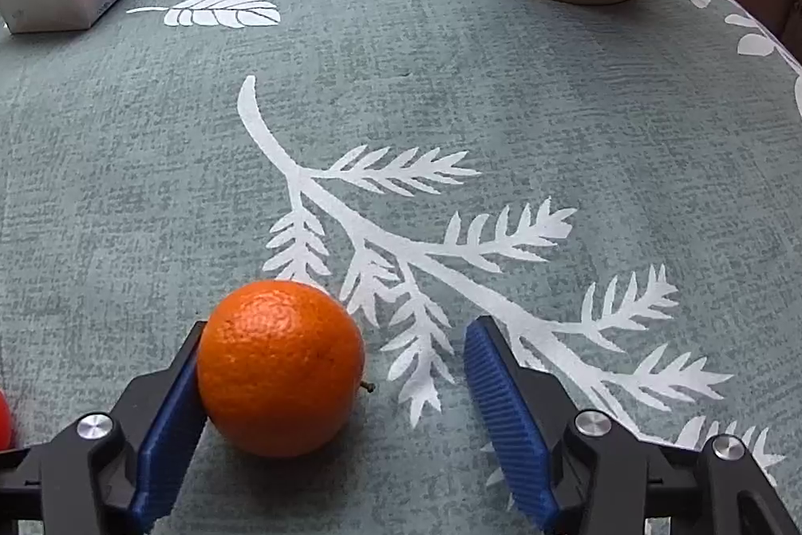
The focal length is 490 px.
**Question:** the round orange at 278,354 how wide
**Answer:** 34 mm

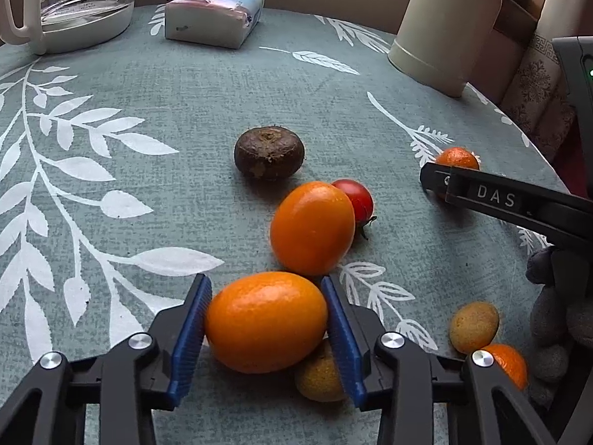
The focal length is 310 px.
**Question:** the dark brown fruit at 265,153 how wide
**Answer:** 39 mm

